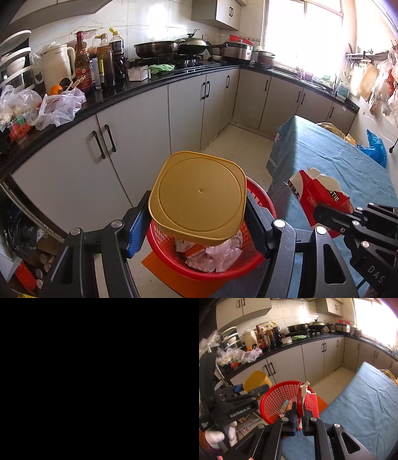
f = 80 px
For point x=283, y=408 and the torn red carton near x=307, y=402, whose distance to the camera is larger? Reply in plain English.
Answer:
Point x=283, y=408 is farther.
distance from camera to point x=356, y=409 (centimetres)? Reply in plain English.
Answer:
Roughly 18.6 cm from the viewpoint.
How far away does point x=316, y=373 sit from the point where this was shot (centimetres)? Reply in plain English.
Answer:
Close to 113.5 cm.
Of point x=357, y=392 and point x=298, y=322, which sits deeper in the scene? Reply in plain English.
Answer:
Looks like point x=298, y=322.
How far back is point x=290, y=378 relative to point x=261, y=381, as seen by the camera (centimetres)? Reply in plain English.
Answer:
Depth difference is 73.1 cm.
distance the torn red carton near x=307, y=402 and point x=283, y=408
Give it in centimetres. Reply in plain English.
Answer:
Approximately 21.7 cm.
Report the point-to-point distance between point x=357, y=392 and point x=298, y=322. Give it in centimetres. Reply in plain English.
Answer:
They're about 139.2 cm apart.
